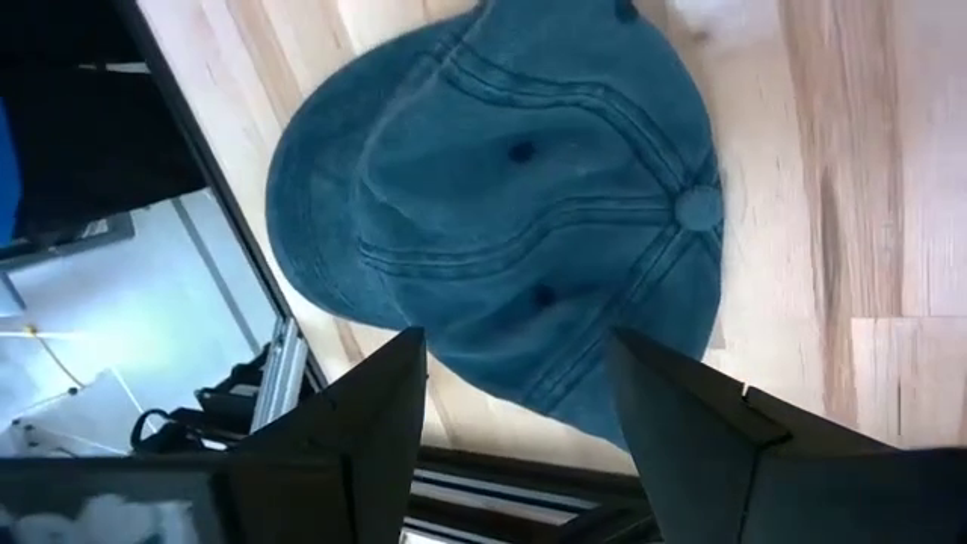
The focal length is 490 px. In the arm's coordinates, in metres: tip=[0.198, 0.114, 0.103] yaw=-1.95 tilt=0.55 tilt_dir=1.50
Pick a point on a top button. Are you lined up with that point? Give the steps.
Top button: at (700, 201)
Spot straight below the gripper: (640, 208)
Gap right in the picture ≈ 0.019 m
Gap up in the picture ≈ 0.006 m
Picture right, in the arm's axes = (cos(yaw), sin(yaw)) = (cos(-1.95), sin(-1.95)) = (-0.370, -0.929)
Picture up, in the arm's axes = (-sin(yaw), cos(yaw)) = (0.929, -0.370)
Move = gap right * picture right + gap up * picture up = 0.019 * (-0.370, -0.929) + 0.006 * (0.929, -0.370) = (-0.001, -0.020) m
Goal = tip + move = (0.198, 0.114) + (-0.001, -0.020) = (0.197, 0.094) m
Length of the move = sqrt((-0.001)^2 + (-0.020)^2) = 0.02002 m
Lined up (within 0.02 m)? 0.02002 >= 0.02, so no
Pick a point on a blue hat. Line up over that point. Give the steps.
Blue hat: at (494, 210)
Spot straight below the gripper: (640, 208)
Gap right in the picture ≈ -0.043 m
Gap up in the picture ≈ 0.001 m
Picture right, in the arm's axes = (cos(yaw), sin(yaw)) = (cos(-1.95), sin(-1.95)) = (-0.370, -0.929)
Picture up, in the arm's axes = (-sin(yaw), cos(yaw)) = (0.929, -0.370)
Move = gap right * picture right + gap up * picture up = -0.043 * (-0.370, -0.929) + 0.001 * (0.929, -0.370) = (0.017, 0.040) m
Goal = tip + move = (0.198, 0.114) + (0.017, 0.040) = (0.215, 0.154) m
Length of the move = sqrt(0.017^2 + 0.040^2) = 0.043 m
Lined up before the move (within 0.02 m)? 0.043 >= 0.02, so no
